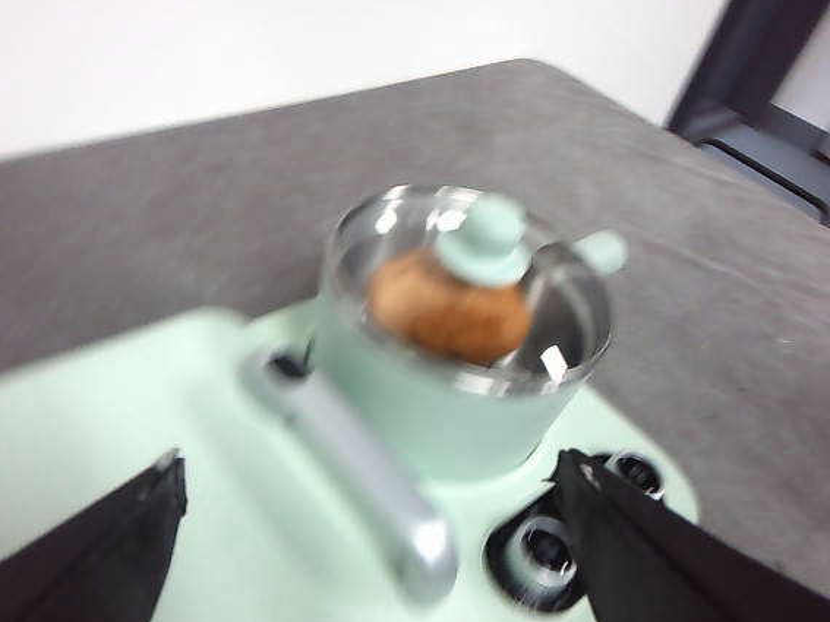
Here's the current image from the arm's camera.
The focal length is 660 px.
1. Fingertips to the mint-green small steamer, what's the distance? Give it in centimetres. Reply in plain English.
That's about 20.6 centimetres.
